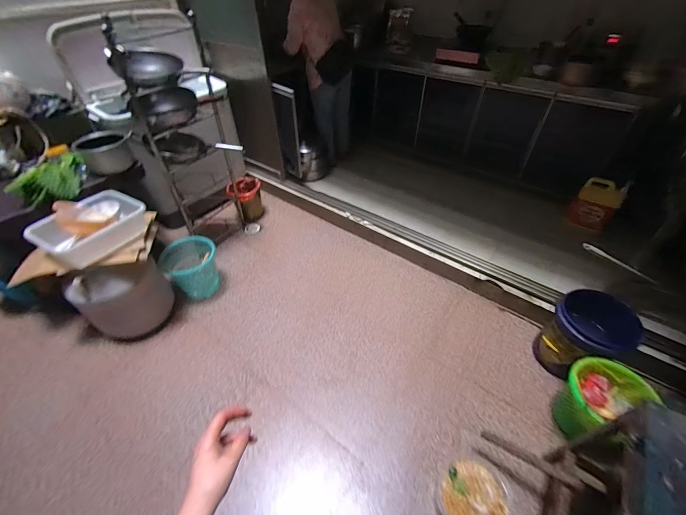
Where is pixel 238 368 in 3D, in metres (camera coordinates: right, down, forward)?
(-0.491, 0.519, 1.416)

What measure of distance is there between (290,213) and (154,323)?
1063 mm

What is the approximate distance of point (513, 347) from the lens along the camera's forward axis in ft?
4.961

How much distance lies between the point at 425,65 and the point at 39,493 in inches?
115.77

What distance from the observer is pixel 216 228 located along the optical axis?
1.950 m

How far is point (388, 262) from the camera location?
189.1 centimetres

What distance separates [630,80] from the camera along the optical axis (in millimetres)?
1596

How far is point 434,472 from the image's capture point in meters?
1.153

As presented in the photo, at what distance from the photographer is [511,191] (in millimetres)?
2201

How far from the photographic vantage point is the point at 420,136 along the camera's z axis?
2278 mm

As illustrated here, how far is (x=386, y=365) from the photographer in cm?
145.1

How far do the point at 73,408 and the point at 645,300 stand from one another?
2802mm

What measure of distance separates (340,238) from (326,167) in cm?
59.3

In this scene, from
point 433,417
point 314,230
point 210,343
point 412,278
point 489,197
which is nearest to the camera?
point 433,417

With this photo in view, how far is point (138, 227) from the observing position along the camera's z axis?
1.329m

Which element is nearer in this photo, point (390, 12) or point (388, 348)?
point (388, 348)

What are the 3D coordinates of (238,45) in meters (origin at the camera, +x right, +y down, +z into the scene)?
(-0.601, -1.225, 1.743)

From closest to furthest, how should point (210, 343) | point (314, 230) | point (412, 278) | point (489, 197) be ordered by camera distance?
1. point (210, 343)
2. point (412, 278)
3. point (314, 230)
4. point (489, 197)

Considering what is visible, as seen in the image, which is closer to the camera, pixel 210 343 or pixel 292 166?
pixel 210 343

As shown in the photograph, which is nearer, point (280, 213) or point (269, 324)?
point (269, 324)

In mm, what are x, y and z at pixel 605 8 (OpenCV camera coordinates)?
(1519, -1443, 1748)

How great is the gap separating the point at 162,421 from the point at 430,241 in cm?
169.0

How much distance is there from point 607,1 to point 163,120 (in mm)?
2546
